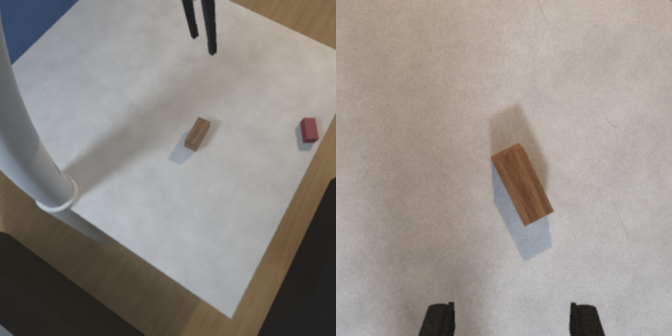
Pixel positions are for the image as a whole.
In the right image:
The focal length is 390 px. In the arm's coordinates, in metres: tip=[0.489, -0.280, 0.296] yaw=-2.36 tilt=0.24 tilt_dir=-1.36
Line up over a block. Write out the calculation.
Block: at (522, 184)
Where the gripper would land: (480, 170)
Offset right in the image ≈ 0.038 m
Offset up in the image ≈ -0.006 m
Image right, in the arm's axes = (cos(yaw), sin(yaw)) = (cos(-2.36), sin(-2.36)) = (-0.710, -0.704)
Image up, in the arm's axes = (-sin(yaw), cos(yaw)) = (0.704, -0.710)
Move = offset right × image right + offset up × image up = 0.038 × (-0.710, -0.704) + (-0.006) × (0.704, -0.710) = (-0.031, -0.022) m
Goal = tip + move = (0.489, -0.280) + (-0.031, -0.022) = (0.458, -0.302) m
Length of the move = √((-0.031)² + (-0.022)²) = 0.038 m
Already lined up (within 0.02 m)? 0.038 ≥ 0.02, so no
